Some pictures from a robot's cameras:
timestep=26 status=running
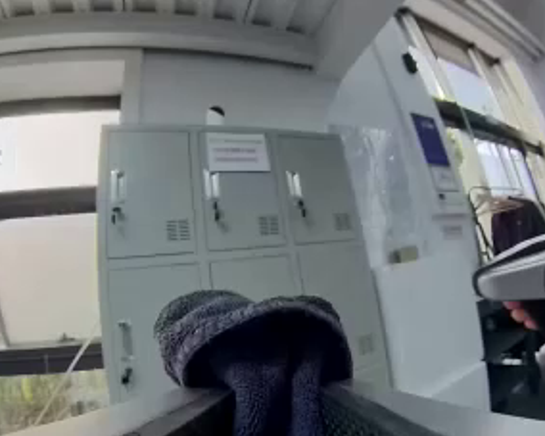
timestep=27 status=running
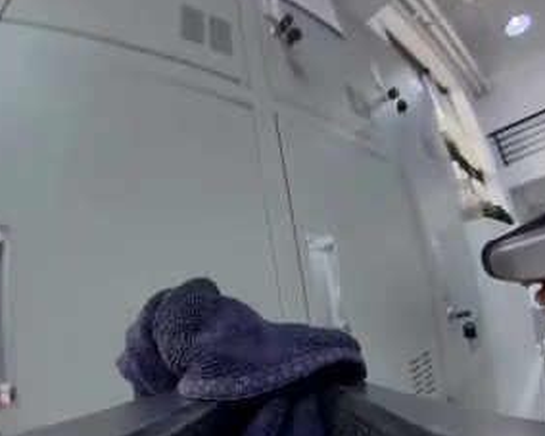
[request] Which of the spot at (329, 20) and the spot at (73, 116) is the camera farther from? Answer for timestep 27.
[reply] The spot at (329, 20)
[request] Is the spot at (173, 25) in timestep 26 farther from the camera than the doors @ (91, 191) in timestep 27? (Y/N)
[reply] Y
